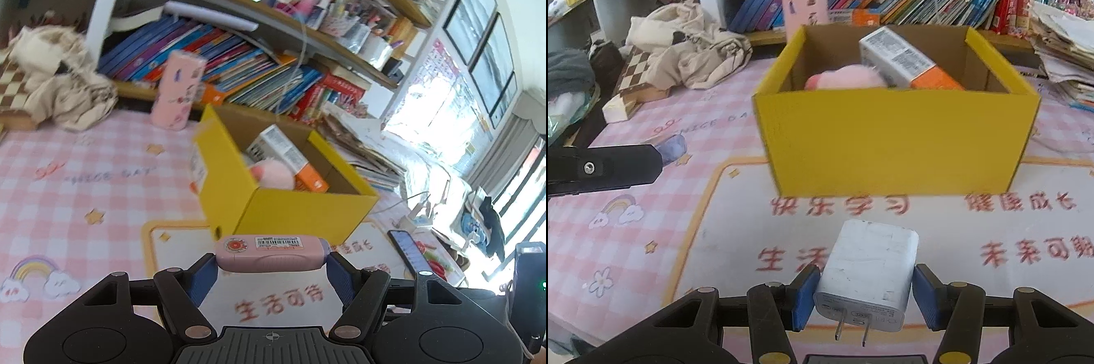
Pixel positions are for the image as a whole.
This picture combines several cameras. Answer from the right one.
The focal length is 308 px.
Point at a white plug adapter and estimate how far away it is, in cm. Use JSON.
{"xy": [871, 268], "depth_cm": 12.8}
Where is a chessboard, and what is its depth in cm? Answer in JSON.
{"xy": [634, 82], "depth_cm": 46.1}
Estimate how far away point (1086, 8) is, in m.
0.474
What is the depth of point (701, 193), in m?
0.314
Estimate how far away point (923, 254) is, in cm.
25.9
